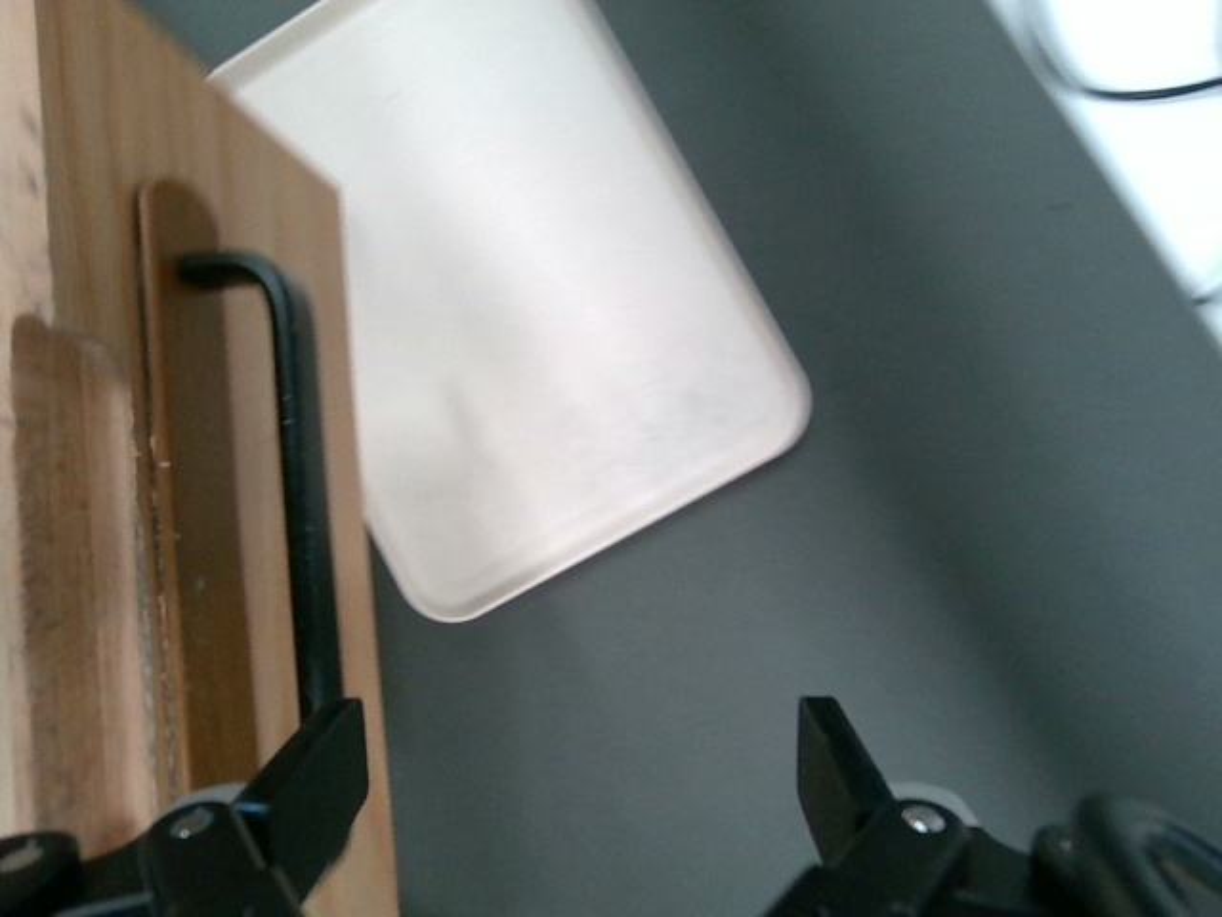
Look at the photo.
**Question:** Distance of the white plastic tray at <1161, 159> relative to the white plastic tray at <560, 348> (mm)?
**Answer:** approximately 362 mm

